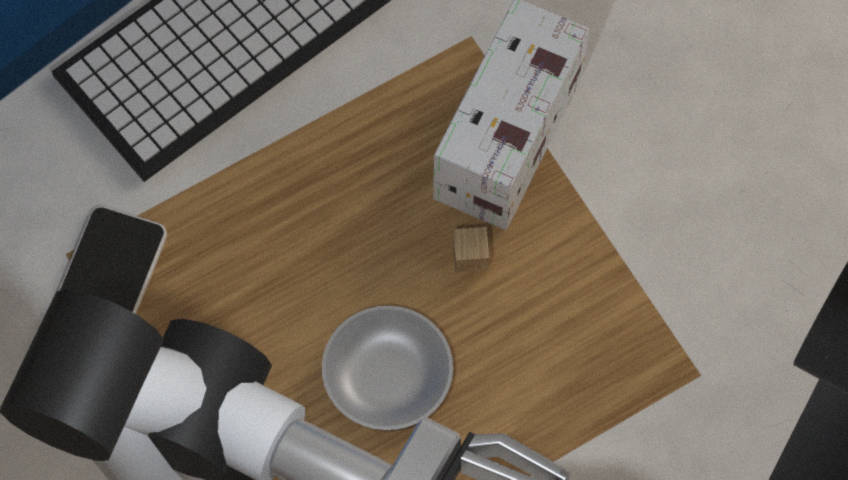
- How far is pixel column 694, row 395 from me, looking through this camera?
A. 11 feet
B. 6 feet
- B.
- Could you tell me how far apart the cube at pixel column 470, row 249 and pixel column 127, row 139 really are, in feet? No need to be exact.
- 1 foot.
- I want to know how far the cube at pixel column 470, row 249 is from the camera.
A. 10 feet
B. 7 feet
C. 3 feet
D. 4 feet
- B.
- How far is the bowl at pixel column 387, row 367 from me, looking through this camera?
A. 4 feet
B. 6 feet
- B.
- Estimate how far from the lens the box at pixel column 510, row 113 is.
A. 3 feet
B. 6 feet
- B.
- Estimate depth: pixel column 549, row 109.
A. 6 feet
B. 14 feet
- A.
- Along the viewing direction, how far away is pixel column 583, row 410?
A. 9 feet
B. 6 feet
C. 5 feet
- B.
